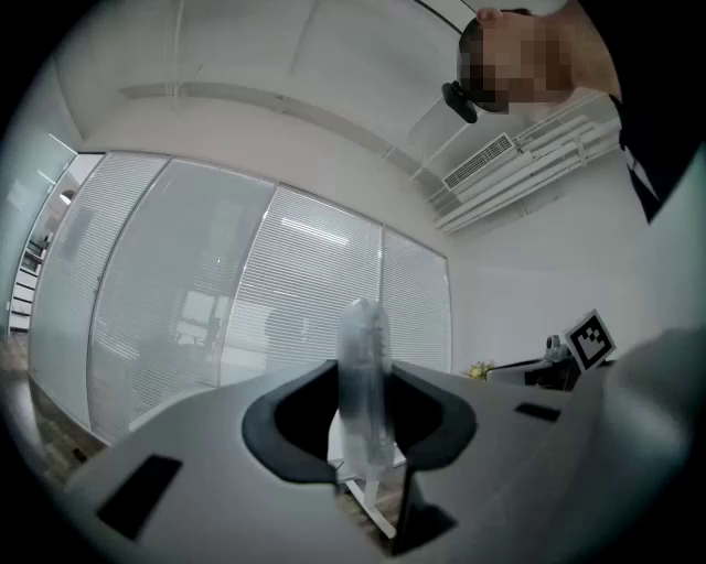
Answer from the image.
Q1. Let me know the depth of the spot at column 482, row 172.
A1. I'd say 128 cm.

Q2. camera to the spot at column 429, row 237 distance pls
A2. 185 cm, roughly.

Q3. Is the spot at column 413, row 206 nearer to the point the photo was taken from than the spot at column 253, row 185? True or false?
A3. false

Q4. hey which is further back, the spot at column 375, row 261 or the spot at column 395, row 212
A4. The spot at column 395, row 212, it's more distant.

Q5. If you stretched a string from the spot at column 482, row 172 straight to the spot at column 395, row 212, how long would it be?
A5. Roughly 105 cm.

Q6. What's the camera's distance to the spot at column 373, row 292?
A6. That's 131 cm.

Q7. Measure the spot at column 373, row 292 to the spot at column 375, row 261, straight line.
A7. I get 27 cm.

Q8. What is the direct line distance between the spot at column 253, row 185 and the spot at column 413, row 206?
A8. Looks like 168 cm.

